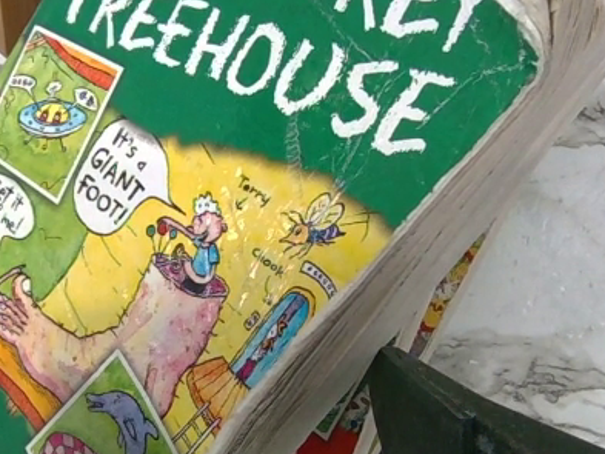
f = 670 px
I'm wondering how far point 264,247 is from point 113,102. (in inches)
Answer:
2.2 in
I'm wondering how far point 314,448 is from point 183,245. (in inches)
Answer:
3.6 in
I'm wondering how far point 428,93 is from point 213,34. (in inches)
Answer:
2.1 in
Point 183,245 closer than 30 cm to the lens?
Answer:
yep
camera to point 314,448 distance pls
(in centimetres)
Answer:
20.2 cm
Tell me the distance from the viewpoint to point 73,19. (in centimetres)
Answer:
17.1 cm
